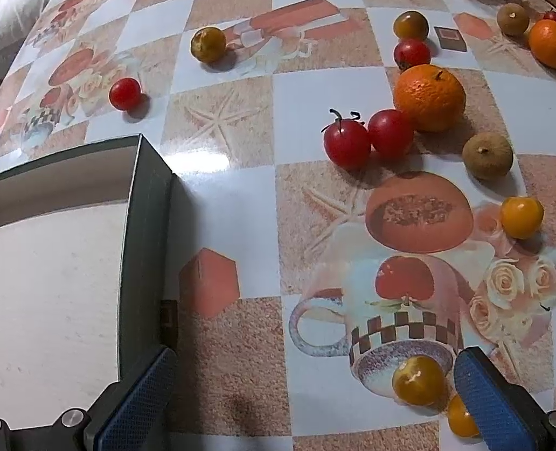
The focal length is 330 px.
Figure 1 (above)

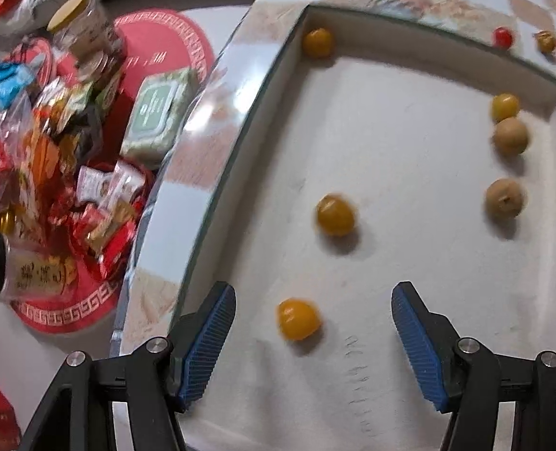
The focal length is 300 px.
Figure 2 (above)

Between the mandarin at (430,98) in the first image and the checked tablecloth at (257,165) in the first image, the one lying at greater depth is the checked tablecloth.
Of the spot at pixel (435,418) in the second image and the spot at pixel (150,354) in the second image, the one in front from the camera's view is the spot at pixel (150,354) in the second image.
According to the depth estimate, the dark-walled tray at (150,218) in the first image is 5.7 in from the camera.
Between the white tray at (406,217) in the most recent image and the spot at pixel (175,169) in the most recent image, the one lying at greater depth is the spot at pixel (175,169) in the most recent image.
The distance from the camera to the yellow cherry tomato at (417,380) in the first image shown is 4.3 in.
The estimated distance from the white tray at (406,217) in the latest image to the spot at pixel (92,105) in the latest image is 18.7 in.
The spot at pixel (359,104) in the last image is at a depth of 7.0 in.
